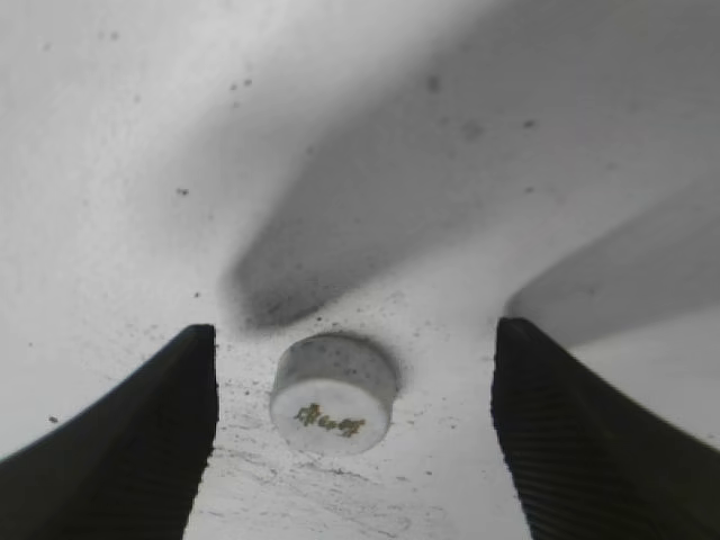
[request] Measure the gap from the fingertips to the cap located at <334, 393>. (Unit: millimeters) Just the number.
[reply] 9
